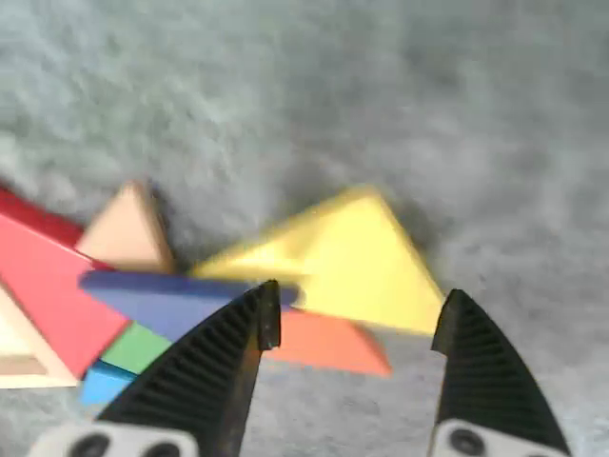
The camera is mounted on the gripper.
viewer distance to the spot at pixel (260, 203) = 12.7cm
farther from lens, the spot at pixel (298, 435) or the spot at pixel (165, 374) = the spot at pixel (298, 435)
front-most of the spot at pixel (561, 340), the spot at pixel (387, 117) = the spot at pixel (387, 117)
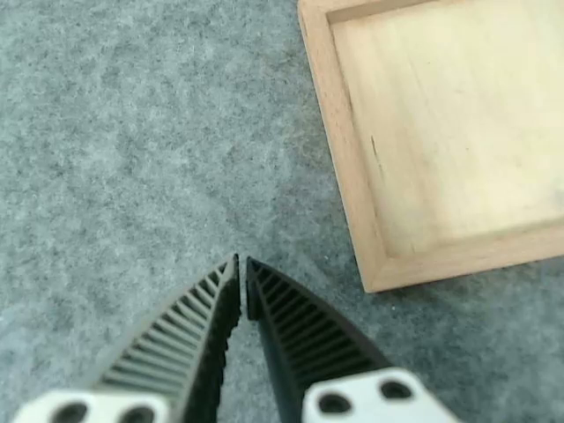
viewer distance to the spot at pixel (378, 298) = 13.2cm
farther from lens, the spot at pixel (70, 120) or the spot at pixel (557, 250) = the spot at pixel (70, 120)
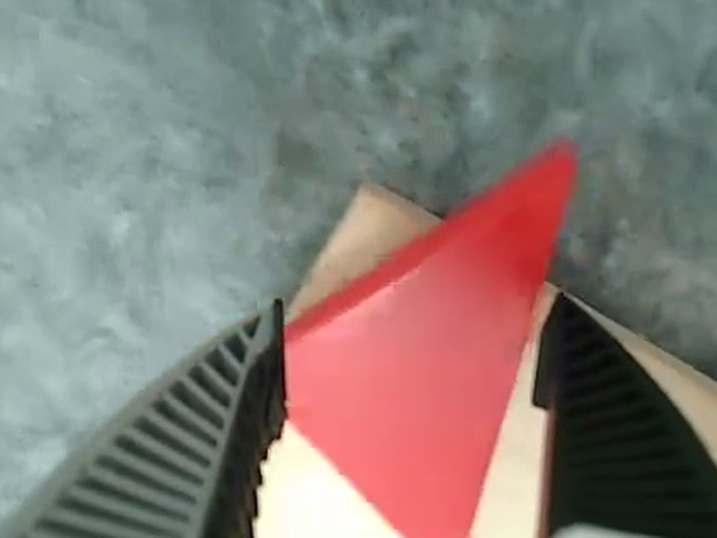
viewer distance to the spot at pixel (87, 428) = 17.0cm
farther from lens, the spot at pixel (101, 492) or the spot at pixel (537, 135) = the spot at pixel (537, 135)
